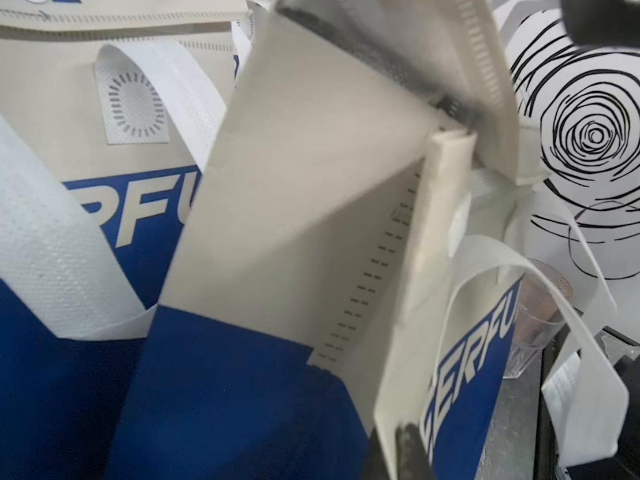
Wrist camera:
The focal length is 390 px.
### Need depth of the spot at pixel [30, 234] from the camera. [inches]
5.4

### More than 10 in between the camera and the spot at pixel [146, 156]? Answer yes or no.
No.

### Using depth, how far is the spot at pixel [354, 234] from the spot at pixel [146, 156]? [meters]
0.144

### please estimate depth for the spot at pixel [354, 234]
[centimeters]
9.2

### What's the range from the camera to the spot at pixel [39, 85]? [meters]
0.169

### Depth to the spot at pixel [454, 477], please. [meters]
0.150

